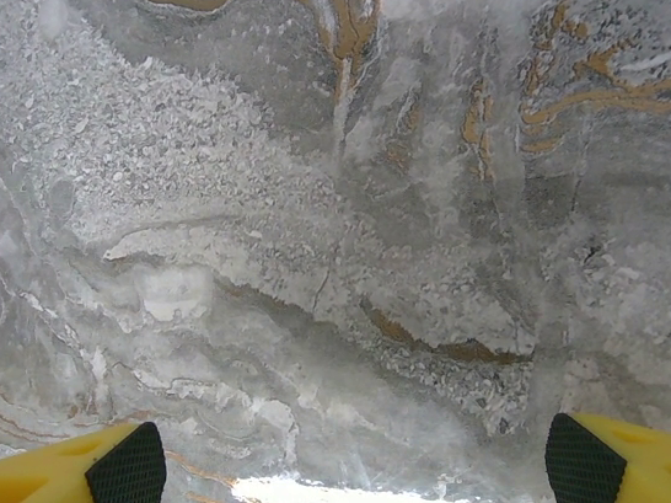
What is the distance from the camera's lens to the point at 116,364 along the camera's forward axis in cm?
14.5

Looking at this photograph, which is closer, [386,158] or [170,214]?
[386,158]

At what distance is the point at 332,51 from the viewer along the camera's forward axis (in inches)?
4.55

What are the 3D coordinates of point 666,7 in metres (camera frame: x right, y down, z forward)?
(0.064, -0.047, 0.090)

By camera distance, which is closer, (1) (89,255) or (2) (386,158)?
(2) (386,158)

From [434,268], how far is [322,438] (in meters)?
0.052

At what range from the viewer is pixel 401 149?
0.363ft

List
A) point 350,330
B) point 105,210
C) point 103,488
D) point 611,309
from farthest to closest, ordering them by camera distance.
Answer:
point 105,210 > point 350,330 > point 611,309 > point 103,488

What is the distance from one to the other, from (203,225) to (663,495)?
112mm

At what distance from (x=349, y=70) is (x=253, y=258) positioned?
0.052 metres

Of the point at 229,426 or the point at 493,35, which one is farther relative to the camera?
the point at 229,426

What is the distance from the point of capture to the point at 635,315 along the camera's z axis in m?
0.095

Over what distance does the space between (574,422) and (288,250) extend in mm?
74

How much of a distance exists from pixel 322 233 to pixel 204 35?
0.204ft

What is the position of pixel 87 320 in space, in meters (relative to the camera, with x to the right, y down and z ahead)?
(-0.076, 0.021, 0.148)

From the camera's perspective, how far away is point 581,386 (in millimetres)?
99

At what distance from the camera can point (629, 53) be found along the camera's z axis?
93 mm

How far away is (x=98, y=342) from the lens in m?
0.147

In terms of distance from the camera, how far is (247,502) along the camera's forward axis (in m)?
0.130

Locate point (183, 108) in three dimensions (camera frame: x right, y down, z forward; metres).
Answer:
(-0.041, -0.039, 0.132)

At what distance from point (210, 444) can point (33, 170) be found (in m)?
0.102

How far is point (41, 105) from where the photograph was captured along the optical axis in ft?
0.494

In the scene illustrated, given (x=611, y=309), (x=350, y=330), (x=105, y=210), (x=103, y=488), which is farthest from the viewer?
(x=105, y=210)
